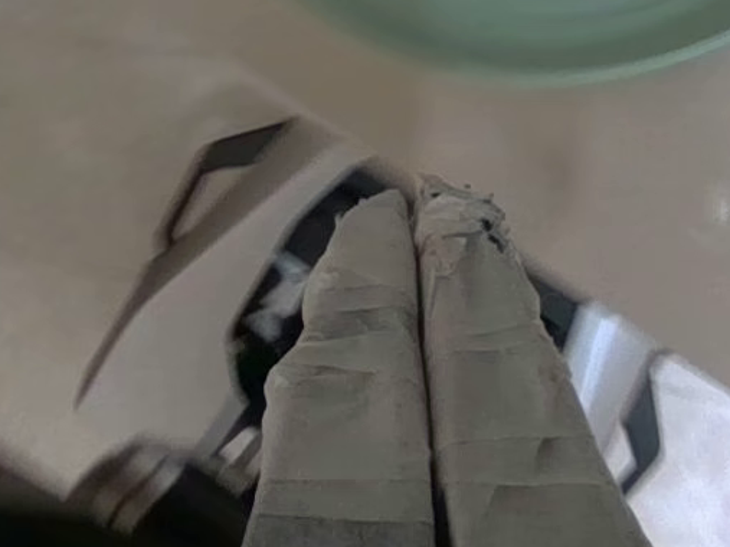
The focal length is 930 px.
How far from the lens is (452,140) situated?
243 mm

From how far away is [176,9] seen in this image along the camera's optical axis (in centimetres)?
25.4

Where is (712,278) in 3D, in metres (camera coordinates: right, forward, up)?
(0.088, 0.235, -0.001)

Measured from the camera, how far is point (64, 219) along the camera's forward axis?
1.317m

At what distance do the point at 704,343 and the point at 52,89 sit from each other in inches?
46.63

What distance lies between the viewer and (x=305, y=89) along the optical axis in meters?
0.250

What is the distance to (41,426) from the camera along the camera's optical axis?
4.744 ft

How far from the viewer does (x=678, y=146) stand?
229 millimetres

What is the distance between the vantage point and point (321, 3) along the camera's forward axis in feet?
0.783

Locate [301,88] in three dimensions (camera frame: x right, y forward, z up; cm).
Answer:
(-1.7, 25.0, 5.0)

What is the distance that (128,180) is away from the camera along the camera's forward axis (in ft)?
4.172

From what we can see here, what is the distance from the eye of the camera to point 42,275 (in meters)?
1.353

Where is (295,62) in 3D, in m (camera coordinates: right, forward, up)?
(-0.019, 0.248, 0.057)
